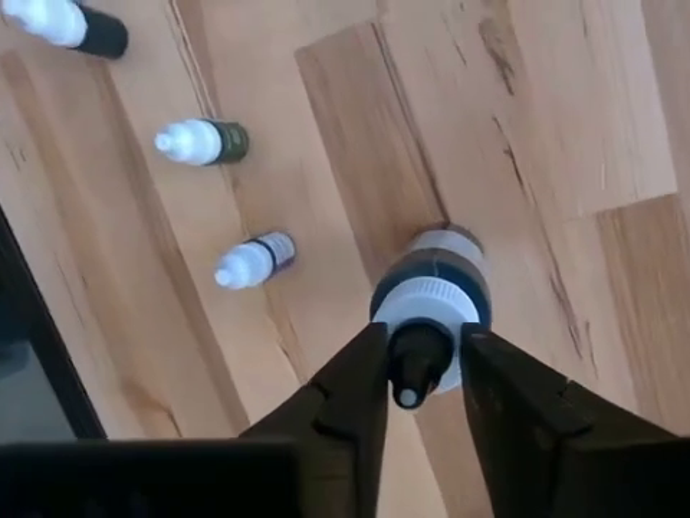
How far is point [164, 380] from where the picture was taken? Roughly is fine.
26 cm
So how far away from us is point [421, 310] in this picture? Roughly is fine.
11 cm
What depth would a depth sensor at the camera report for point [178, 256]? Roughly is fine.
24 cm
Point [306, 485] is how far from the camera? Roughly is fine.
4 cm
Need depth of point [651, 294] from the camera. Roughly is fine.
18 cm
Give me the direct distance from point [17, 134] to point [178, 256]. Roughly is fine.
10 cm
